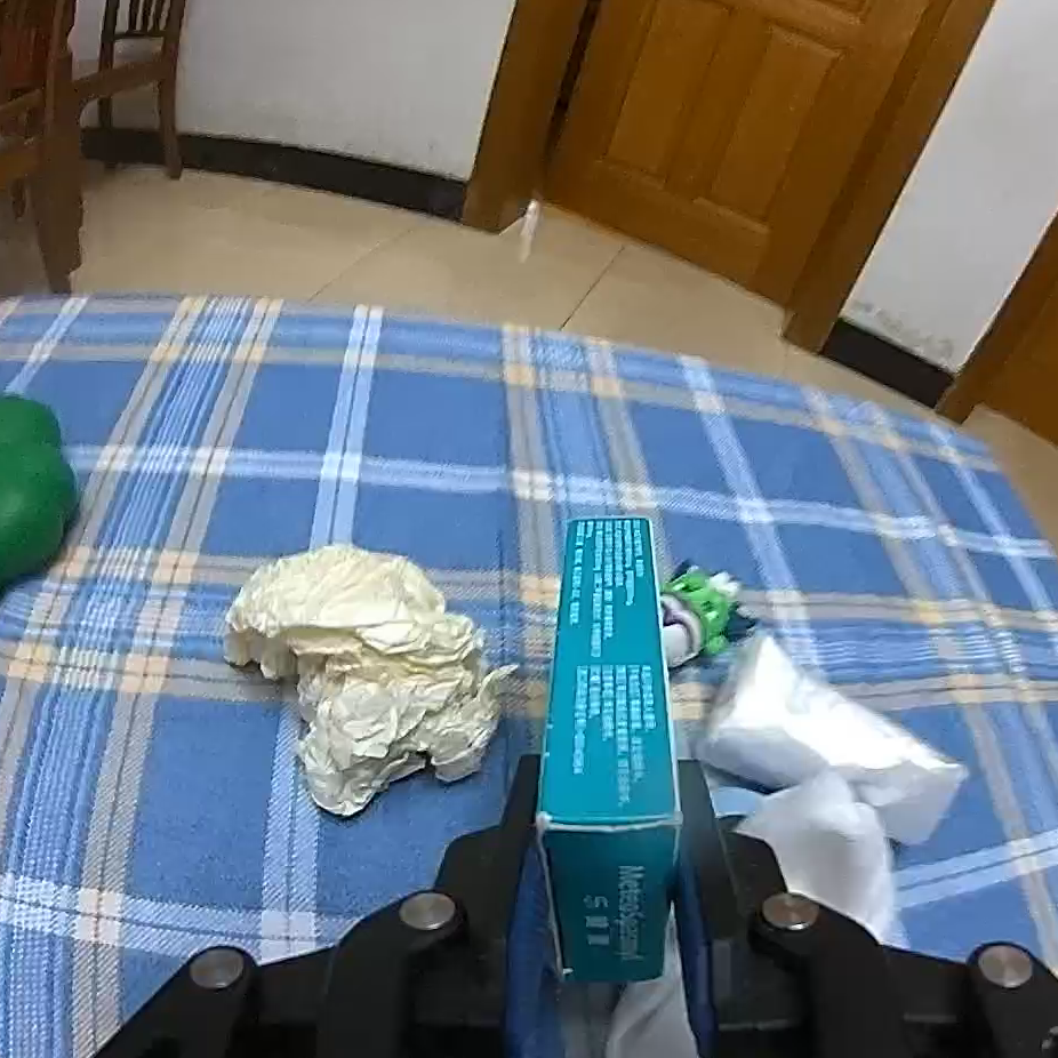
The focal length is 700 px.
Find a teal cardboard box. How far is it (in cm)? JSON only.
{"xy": [611, 723], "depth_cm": 10.7}
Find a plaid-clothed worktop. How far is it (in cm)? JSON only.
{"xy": [57, 815], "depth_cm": 12.6}
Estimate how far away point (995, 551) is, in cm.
30.9
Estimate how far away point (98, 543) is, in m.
0.175
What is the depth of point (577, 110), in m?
1.618
